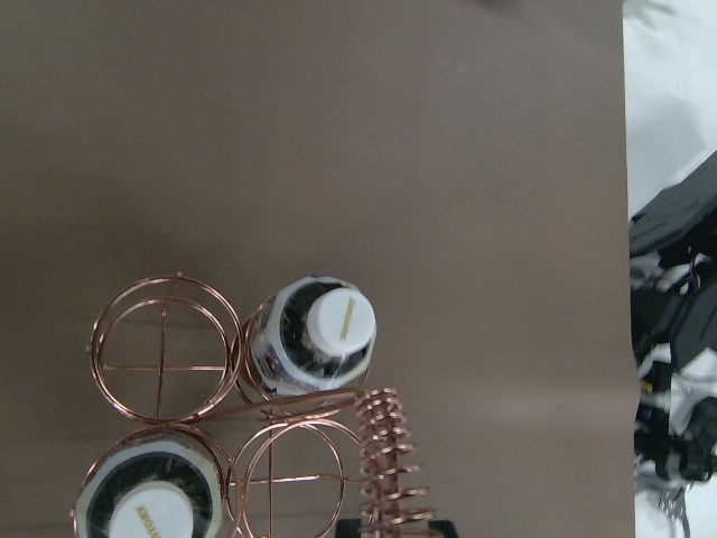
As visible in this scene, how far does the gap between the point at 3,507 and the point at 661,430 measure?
757mm

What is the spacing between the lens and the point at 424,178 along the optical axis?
605 millimetres

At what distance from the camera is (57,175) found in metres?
0.47

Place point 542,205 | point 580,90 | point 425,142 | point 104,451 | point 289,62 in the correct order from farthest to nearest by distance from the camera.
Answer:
1. point 580,90
2. point 542,205
3. point 425,142
4. point 289,62
5. point 104,451

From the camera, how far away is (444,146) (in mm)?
622

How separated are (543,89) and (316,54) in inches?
12.39

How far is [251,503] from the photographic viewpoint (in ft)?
1.58

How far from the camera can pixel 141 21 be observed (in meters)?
0.52

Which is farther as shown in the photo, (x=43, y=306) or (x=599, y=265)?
(x=599, y=265)

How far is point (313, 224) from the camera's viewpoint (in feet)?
1.79

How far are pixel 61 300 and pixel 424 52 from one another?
1.581 feet

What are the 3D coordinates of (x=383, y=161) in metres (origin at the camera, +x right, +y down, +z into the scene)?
(0.028, -0.124, 0.589)

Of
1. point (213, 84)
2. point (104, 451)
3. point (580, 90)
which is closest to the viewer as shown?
point (104, 451)

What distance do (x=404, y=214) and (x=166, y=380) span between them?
11.89 inches

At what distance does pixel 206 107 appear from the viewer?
1.724ft

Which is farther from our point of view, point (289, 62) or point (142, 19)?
point (289, 62)

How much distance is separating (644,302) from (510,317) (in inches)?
8.49

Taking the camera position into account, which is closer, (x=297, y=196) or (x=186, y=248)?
(x=186, y=248)

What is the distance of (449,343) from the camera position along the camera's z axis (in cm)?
58.2

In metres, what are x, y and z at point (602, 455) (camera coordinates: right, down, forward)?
(0.295, 0.223, 0.632)

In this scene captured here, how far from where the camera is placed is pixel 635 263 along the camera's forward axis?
708 mm

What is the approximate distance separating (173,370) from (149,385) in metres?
0.02

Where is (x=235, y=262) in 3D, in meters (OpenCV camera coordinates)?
(-0.121, -0.009, 0.512)
